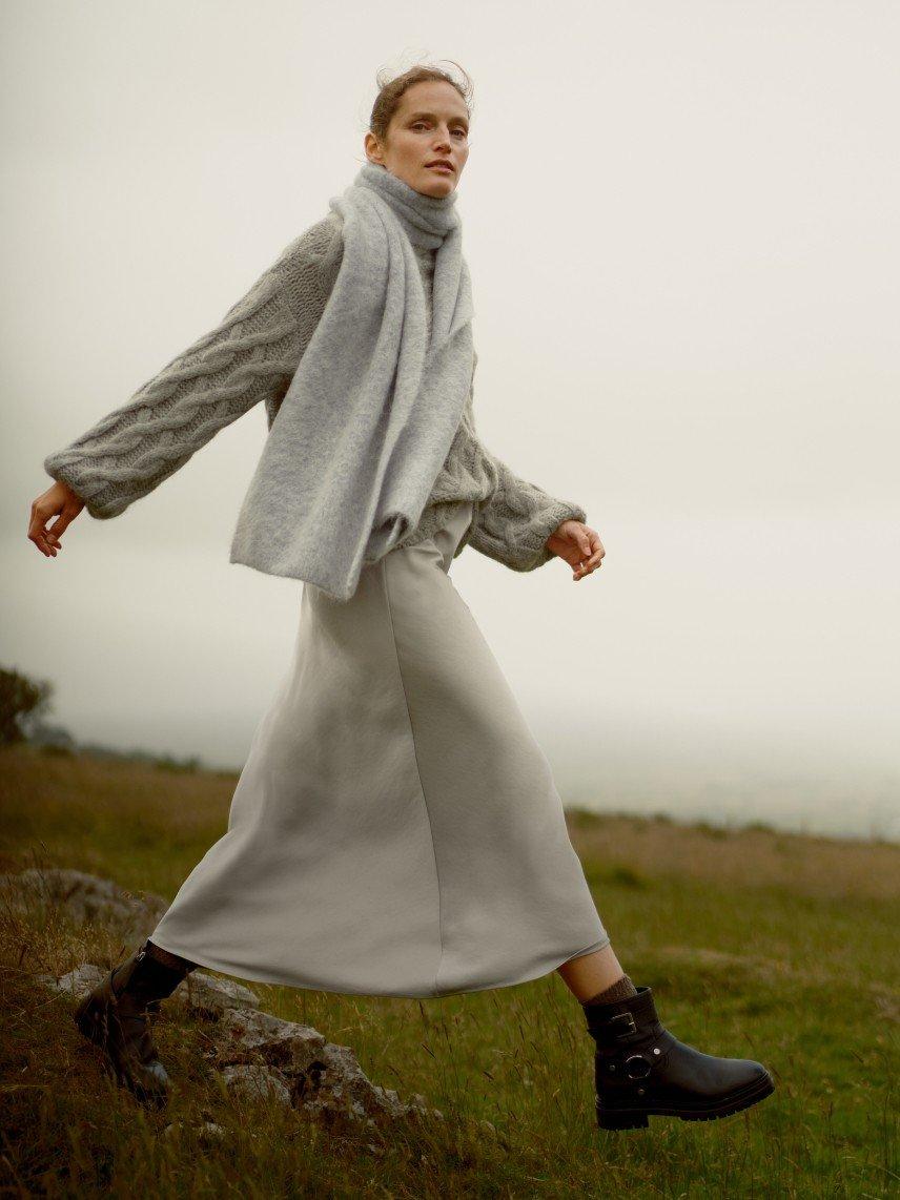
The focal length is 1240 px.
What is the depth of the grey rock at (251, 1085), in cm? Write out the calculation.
Endpoints: (220, 1076), (289, 1087)
Actual span ~ 18.0 cm
Apparent span = sqrt((289 - 220)**2 + (1087 - 1076)**2) = 70 px
Depth = focal length * actual span / apparent span = 1240 * 18.0 / 70 = 318.9 cm
